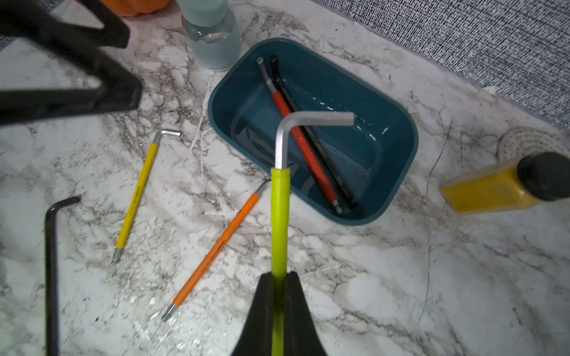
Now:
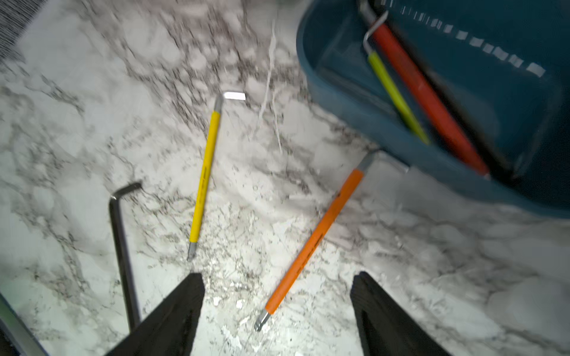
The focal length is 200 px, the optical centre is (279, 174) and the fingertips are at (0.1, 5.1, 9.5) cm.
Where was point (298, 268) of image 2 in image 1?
[202, 268]
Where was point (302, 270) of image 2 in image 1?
[207, 270]
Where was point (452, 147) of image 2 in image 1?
[318, 181]
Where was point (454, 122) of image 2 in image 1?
[319, 165]
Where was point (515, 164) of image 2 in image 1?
[355, 193]
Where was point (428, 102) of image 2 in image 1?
[305, 150]
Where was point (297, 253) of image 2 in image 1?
[204, 257]
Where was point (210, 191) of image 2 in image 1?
[141, 206]
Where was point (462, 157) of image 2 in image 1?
[319, 188]
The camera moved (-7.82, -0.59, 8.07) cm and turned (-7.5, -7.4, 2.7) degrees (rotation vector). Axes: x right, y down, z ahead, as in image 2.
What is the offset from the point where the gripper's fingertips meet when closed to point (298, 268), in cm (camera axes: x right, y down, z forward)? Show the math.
Match in image 1: (202, 268)
Lens distortion: small
Corrected for the turn = (202, 268) rotated by (7.5, 7.4, -2.7) degrees = (237, 237)
Parallax in x = 237 - 298 = -61 px
Pixels from centre = 237 - 279 = -42 px
Depth = (focal length · move right - pixels from centre · move ahead) / parallax = (200 · (-7.82) - (-42) · 8.07) / (-61) = (-1564 - (-338.94)) / (-61) = -1225.06 / (-61) = 20.1 cm
Right of the camera ≈ 1.9 cm
Down from the camera ≈ 8.8 cm
Offset = (right, down, depth) - fingertips = (1.9, 8.8, 20.1) - (0.1, 5.1, 9.5) = (1.8, 3.7, 10.6) cm
Would closing now pinch that exact spot? no
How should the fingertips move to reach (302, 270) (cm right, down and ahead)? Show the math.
Match in image 1: (207, 270)
Lens distortion: small
Corrected for the turn = (207, 270) rotated by (7.5, 7.4, -2.7) degrees = (241, 239)
Parallax in x = 241 - 302 = -61 px
Pixels from centre = 241 - 279 = -38 px
Depth = (focal length · move right - pixels from centre · move ahead) / parallax = (200 · (-7.82) - (-38) · 8.07) / (-61) = (-1564 - (-306.66)) / (-61) = -1257.34 / (-61) = 20.6 cm
Right of the camera ≈ 2.4 cm
Down from the camera ≈ 9.2 cm
Offset = (right, down, depth) - fingertips = (2.4, 9.2, 20.6) - (0.1, 5.1, 9.5) = (2.3, 4.1, 11.1) cm
Would closing now pinch that exact spot? no
